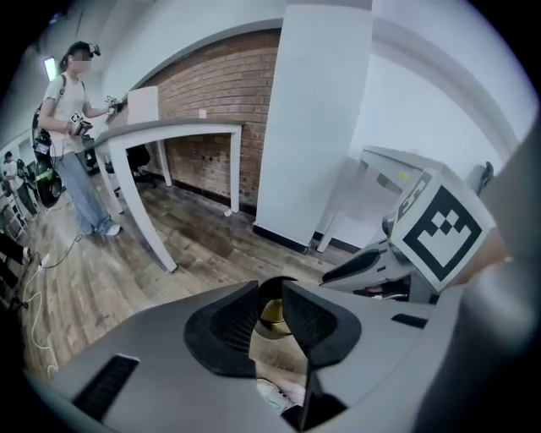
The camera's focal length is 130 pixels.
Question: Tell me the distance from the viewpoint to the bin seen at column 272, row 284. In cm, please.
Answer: Approximately 49.6 cm.

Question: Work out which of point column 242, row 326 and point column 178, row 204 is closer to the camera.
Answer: Point column 242, row 326 is closest.

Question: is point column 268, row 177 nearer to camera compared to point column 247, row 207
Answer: Yes

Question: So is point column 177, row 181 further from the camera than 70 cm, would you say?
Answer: Yes

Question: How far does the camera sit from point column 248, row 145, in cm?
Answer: Somewhere near 85.2 cm.

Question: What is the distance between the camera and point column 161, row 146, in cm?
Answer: It's roughly 113.7 cm from the lens.

